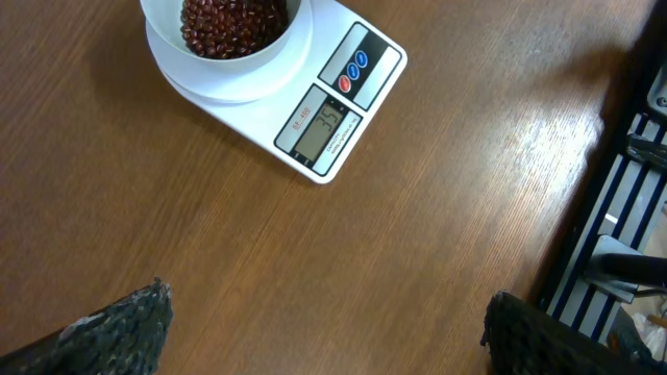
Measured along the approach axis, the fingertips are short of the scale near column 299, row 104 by 23.6 cm.
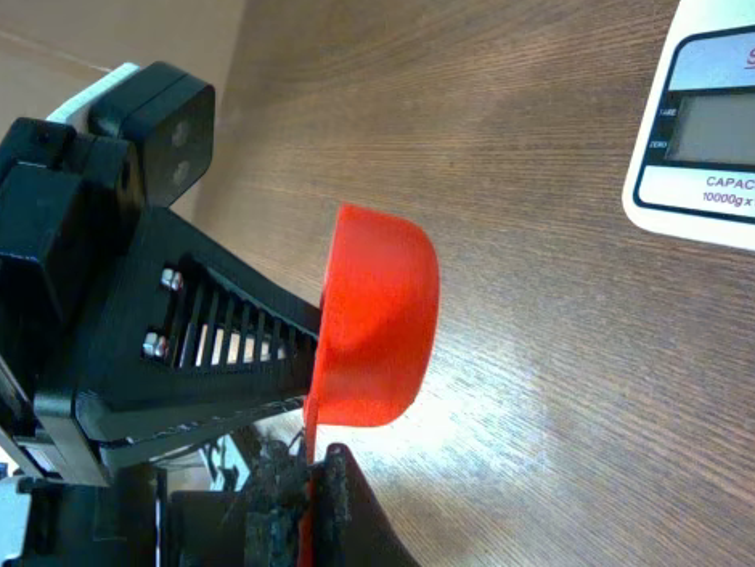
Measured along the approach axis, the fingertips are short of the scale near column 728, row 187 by 8.3 cm.
